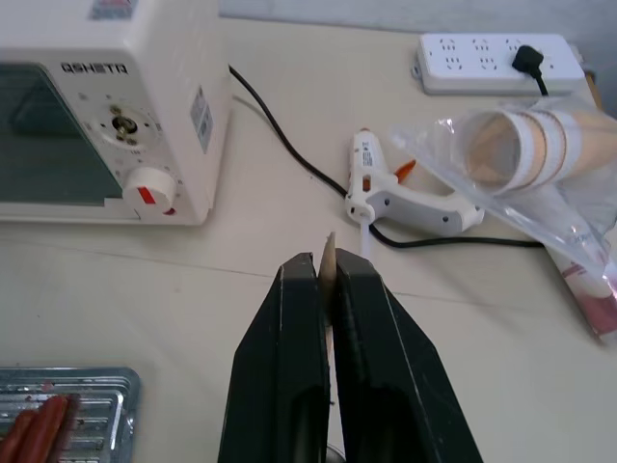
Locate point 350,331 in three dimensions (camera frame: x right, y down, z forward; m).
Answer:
(0.008, 0.018, 0.067)

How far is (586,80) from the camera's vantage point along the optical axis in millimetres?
428

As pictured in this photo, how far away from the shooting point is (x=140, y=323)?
1.042 feet

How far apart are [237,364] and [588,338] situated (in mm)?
346

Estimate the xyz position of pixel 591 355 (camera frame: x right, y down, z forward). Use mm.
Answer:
(227, 99, 296)

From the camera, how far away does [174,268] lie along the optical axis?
0.35 metres

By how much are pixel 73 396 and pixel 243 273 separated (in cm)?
15.8

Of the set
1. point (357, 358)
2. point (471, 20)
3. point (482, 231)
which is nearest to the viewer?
point (357, 358)

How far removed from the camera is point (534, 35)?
0.46 metres

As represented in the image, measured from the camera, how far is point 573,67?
428 mm

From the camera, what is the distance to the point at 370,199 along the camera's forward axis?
1.107 ft

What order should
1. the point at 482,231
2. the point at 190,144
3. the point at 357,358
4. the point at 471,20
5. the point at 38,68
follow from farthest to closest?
the point at 471,20, the point at 482,231, the point at 190,144, the point at 38,68, the point at 357,358

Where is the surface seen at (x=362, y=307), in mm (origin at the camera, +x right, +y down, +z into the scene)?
(11, 14, 71)

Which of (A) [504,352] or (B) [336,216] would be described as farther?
(B) [336,216]

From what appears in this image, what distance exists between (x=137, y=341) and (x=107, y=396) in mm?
44

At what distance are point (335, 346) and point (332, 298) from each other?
10 millimetres

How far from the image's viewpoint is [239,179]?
0.40 m

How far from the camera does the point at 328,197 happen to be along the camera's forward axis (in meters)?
0.38

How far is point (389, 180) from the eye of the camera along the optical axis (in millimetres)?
347

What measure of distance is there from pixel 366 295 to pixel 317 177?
0.33 meters

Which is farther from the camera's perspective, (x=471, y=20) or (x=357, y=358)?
(x=471, y=20)

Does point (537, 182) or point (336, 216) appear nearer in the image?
point (537, 182)

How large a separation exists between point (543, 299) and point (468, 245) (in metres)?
0.07
